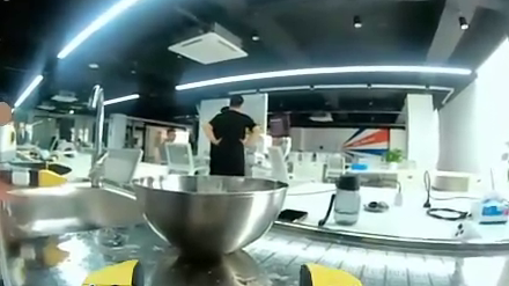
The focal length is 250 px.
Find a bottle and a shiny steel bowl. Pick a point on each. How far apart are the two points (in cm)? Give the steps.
Bottle: pixel (347, 204), depth ≈ 56.6 cm
Shiny steel bowl: pixel (206, 215), depth ≈ 22.7 cm
Difference across the image ≈ 34.2 cm
Depth difference = 56.6 − 22.7 = 33.9 cm
Total distance = √(difference across the image² + depth difference²) = √(34.2² + 33.9²) = 48.2 cm
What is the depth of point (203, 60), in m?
3.724
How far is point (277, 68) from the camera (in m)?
4.047
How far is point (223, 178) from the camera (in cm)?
38.7
